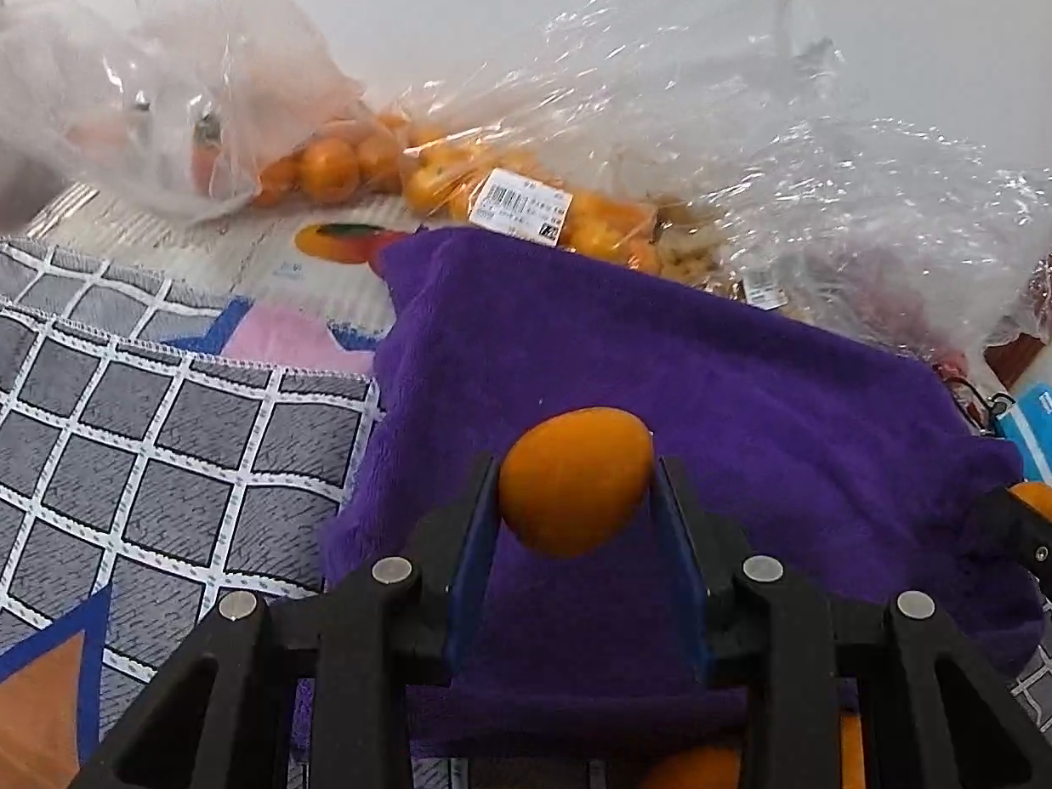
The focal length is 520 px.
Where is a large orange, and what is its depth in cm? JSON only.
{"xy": [576, 478], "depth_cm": 10.5}
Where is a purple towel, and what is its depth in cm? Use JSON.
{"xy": [850, 470], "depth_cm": 24.9}
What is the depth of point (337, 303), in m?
0.23
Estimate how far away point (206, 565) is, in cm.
12.3
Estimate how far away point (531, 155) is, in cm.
30.1
